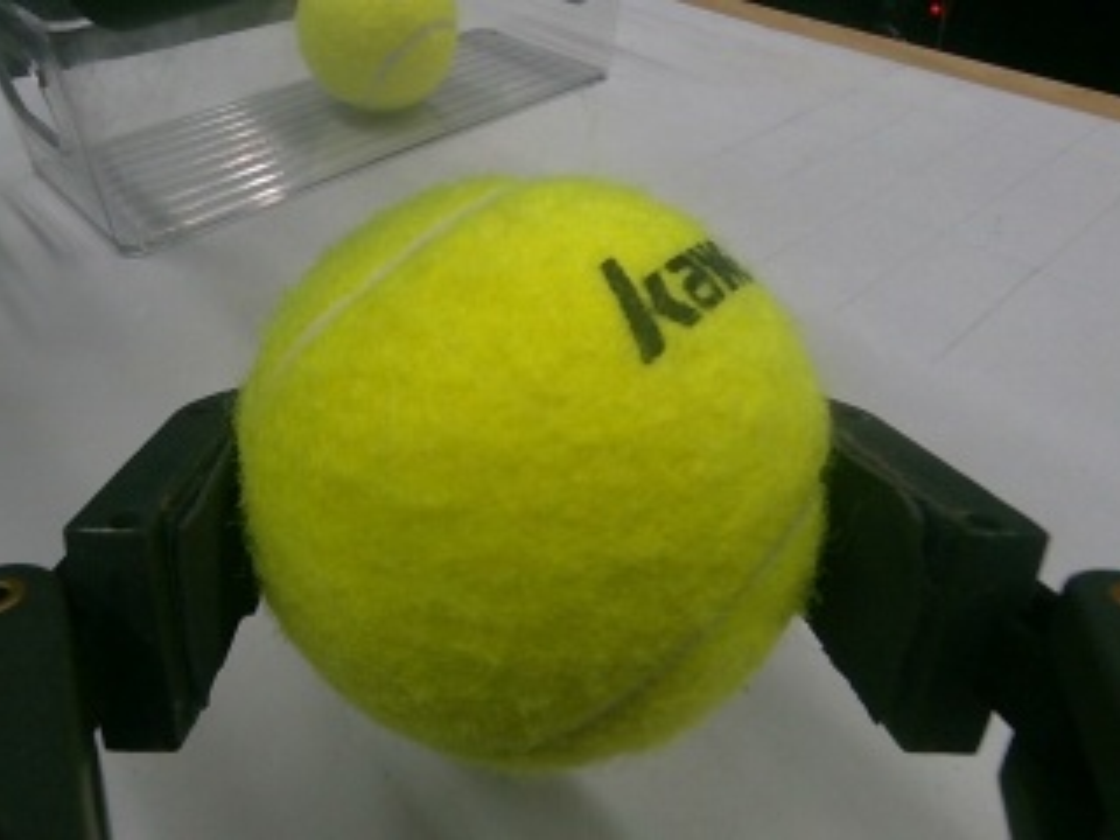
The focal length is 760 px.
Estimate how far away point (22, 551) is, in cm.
16.5
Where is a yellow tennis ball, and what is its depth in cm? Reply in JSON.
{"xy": [376, 43], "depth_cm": 28.5}
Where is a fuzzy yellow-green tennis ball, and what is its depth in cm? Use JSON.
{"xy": [533, 435], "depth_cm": 5.0}
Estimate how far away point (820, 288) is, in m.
0.24
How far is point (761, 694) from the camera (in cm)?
14.2
